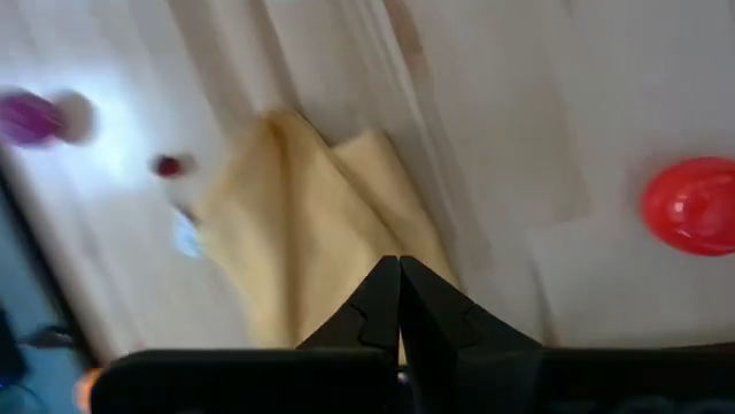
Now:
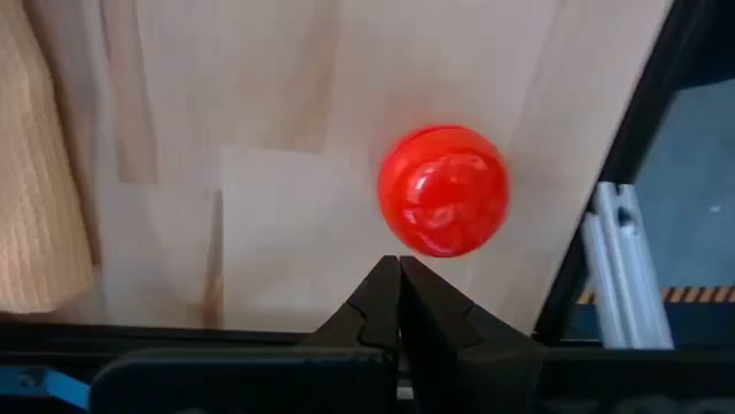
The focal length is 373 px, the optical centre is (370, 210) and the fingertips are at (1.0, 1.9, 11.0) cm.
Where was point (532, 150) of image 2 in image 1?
out of view
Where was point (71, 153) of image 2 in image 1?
[449, 264]
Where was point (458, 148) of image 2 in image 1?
[703, 174]
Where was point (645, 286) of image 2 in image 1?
out of view
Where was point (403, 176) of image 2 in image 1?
[662, 207]
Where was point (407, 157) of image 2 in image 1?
[659, 193]
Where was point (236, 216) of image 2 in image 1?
[549, 274]
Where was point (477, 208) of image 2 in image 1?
out of view
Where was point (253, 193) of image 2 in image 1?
[556, 256]
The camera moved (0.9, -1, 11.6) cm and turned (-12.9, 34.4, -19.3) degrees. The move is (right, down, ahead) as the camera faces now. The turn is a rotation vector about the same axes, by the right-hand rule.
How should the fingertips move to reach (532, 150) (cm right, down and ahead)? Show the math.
Match in image 1: out of view, so can't triangulate
Depth by eye ≈ 17.9 cm
Right of the camera = (x − centre x) × depth / focal length = (532 − 370) × 17.9 / 373 = 7.8 cm
Down from the camera = (y − centre y) × depth / focal length = (150 − 210) × 17.9 / 373 = -2.9 cm
From the fingertips = (right, down, depth) − fingertips = (7.8, -2.9, 17.9) − (1.0, 1.9, 11.0) = (6.8, -4.8, 6.9) cm
Between the fingers? no
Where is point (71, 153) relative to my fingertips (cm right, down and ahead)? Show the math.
Match in image 1: (449, 264)
Lens distortion: small
Without the rotation = (449, 264) rotated by (12.9, -34.4, 19.3) degrees = (211, 163)
Disparity in x = 211 − 71 = 140 px
Pixels from centre = 211 − 370 = -159 px
Depth = (focal length × move right − pixels from centre × move ahead) / disparity = (373 × 0.9 − (-159) × 11.6) / 140 = (335.7 − (-1844.4)) / 140 = 2180.1 / 140 = 15.6 cm
Right of the camera ≈ -12.7 cm
Down from the camera ≈ -2.4 cm
From the fingertips = (right, down, depth) − fingertips = (-12.7, -2.4, 15.6) − (1.0, 1.9, 11.0) = (-13.7, -4.3, 4.6) cm
Between the fingers? no
